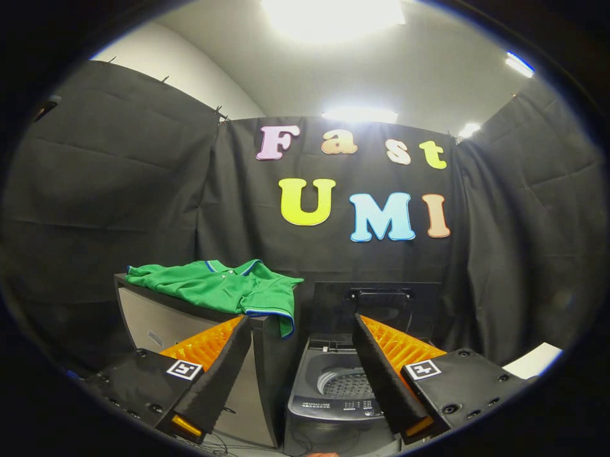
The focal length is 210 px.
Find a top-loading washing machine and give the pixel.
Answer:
(333, 397)

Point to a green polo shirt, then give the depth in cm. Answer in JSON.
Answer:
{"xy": [225, 289], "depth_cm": 33.2}

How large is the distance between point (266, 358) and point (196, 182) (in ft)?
3.786

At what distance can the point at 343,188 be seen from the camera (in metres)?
1.170

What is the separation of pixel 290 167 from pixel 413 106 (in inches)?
82.46

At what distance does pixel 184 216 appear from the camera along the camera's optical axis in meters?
1.020

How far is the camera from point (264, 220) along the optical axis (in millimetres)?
1140

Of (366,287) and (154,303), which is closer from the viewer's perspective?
(154,303)

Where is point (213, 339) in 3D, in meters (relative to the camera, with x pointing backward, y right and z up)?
(-0.105, -0.059, -0.080)

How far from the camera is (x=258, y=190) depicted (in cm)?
116.9

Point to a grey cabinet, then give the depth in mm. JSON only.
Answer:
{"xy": [174, 324], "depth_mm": 273}

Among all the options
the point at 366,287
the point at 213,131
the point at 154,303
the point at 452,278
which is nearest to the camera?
the point at 154,303

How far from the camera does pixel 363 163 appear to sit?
1172mm

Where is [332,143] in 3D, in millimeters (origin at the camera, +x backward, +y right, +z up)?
(-1246, 177, 636)

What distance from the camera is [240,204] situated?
3.793 ft

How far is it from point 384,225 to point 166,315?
1.073 meters

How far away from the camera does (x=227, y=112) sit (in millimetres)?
1488

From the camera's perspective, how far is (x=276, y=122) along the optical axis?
131.5 centimetres

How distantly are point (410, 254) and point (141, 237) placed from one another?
4.580ft

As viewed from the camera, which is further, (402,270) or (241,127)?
(241,127)
